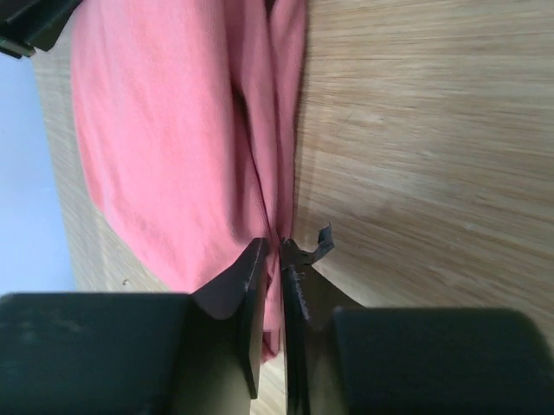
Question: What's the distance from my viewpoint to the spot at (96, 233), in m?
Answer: It's about 0.454 meters away.

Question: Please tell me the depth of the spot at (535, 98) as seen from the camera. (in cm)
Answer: It's about 8.3 centimeters away.

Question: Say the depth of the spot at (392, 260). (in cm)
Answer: That's 12.3 centimeters.

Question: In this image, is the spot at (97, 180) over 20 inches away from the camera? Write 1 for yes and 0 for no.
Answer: 0

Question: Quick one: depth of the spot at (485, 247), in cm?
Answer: Depth: 9.9 centimeters.

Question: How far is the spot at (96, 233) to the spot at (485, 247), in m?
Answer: About 0.469 meters, straight-line.

